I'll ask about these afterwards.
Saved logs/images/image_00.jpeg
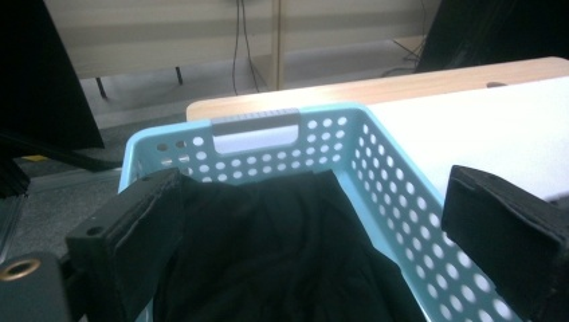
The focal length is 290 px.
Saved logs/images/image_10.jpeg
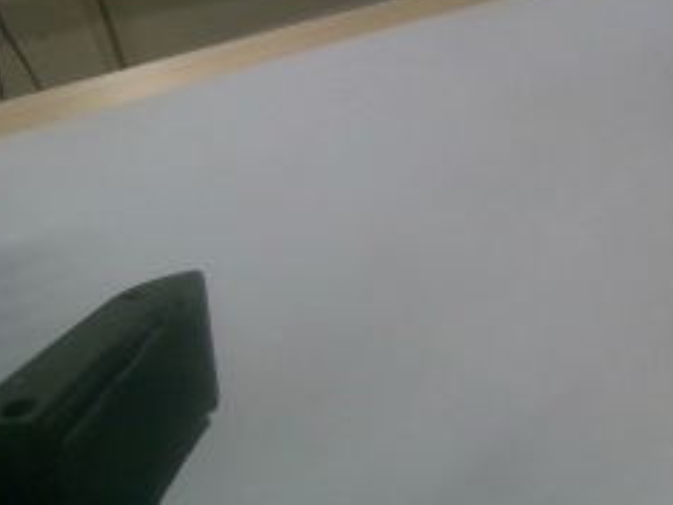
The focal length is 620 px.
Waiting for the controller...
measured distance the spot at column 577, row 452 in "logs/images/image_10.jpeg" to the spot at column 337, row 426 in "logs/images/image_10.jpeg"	0.078 metres
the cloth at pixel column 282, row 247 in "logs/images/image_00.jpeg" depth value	0.226 metres
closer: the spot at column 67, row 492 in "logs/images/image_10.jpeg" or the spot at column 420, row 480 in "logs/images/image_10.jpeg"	The spot at column 67, row 492 in "logs/images/image_10.jpeg"
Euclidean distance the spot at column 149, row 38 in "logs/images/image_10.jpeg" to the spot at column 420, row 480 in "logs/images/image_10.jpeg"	1.478 metres
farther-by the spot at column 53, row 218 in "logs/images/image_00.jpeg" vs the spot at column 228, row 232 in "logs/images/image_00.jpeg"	0.807 metres
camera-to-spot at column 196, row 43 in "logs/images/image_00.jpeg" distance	1.309 metres
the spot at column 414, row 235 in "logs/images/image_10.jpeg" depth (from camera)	0.277 metres
